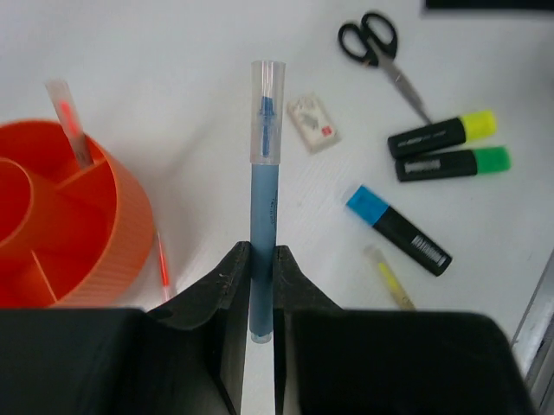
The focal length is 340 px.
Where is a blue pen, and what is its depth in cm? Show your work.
Pixel: (263, 190)
Opposite edges: (264, 342), (268, 61)
Apparent size = √((268 - 264)² + (342 - 61)²) = 281 px
True size ≈ 12.0 cm
Distance from the camera = focal length × true size / apparent size = 340 × 12.0 / 281 = 14.5 cm
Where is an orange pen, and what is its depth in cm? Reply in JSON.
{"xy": [67, 120], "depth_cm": 22.7}
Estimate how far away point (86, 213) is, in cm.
26.8
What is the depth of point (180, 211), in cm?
32.9
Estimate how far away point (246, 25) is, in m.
0.384
